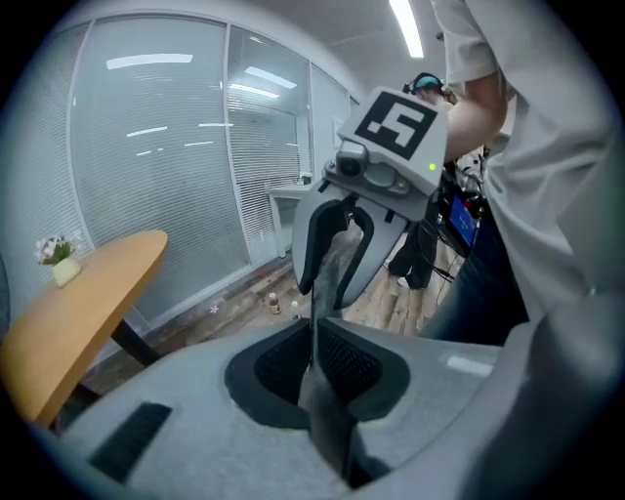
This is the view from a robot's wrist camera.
The spot at pixel x=183, y=202 and the spot at pixel x=263, y=132: which of them is farther from the lens? Answer: the spot at pixel x=263, y=132
Does the spot at pixel x=317, y=173 lie beyond 100 centimetres of the camera? Answer: yes
Under 60 centimetres from the camera, the spot at pixel x=196, y=324? Answer: no
Would you say the spot at pixel x=234, y=249 sits under 70 centimetres away from the camera? Answer: no
